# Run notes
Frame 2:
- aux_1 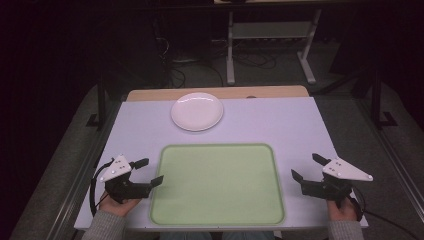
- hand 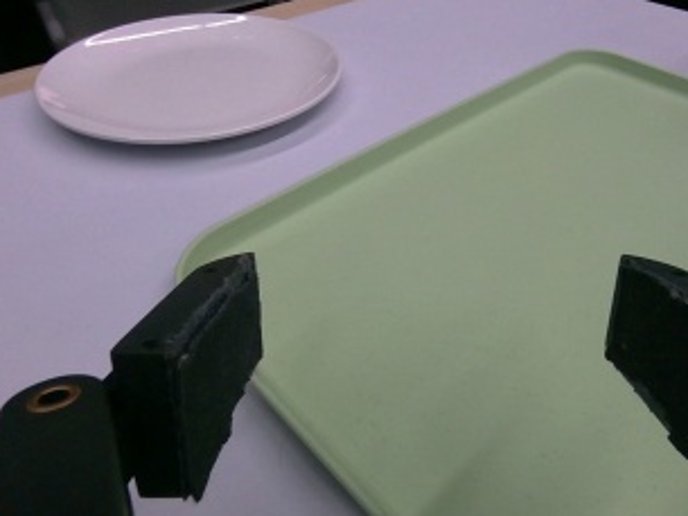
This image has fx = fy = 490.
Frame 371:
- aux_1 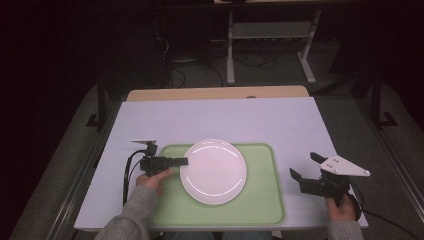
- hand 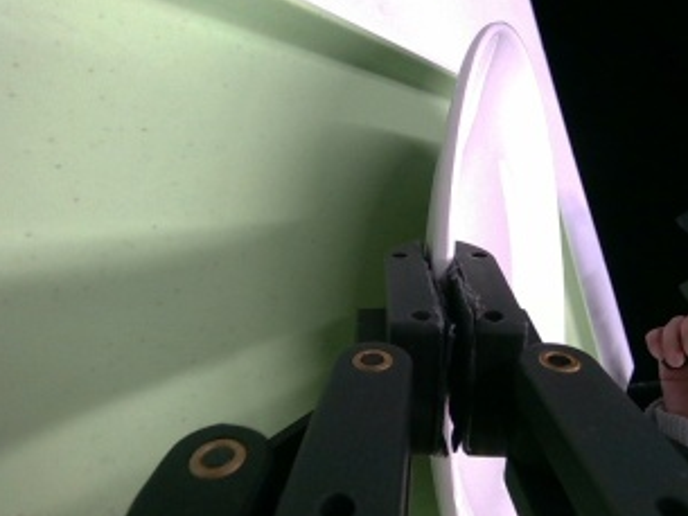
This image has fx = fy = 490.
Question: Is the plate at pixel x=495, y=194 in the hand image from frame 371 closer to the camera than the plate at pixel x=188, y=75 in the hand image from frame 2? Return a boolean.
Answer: true

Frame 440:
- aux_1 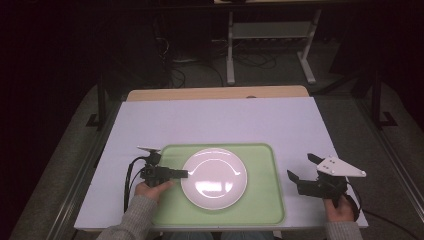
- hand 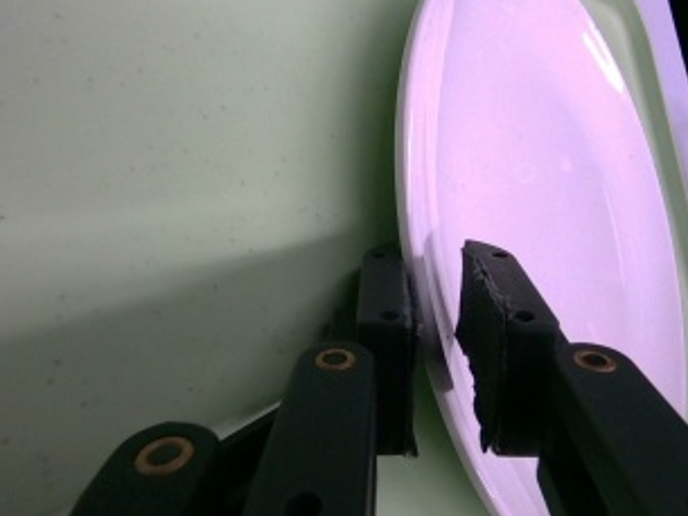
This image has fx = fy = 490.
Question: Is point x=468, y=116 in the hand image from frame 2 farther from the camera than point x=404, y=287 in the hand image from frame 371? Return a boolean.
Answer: true

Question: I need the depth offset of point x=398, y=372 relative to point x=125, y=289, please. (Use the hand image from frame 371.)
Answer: -2.5 cm

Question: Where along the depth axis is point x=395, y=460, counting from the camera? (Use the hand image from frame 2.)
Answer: 16.4 cm

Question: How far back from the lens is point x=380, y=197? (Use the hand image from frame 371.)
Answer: 17.2 cm

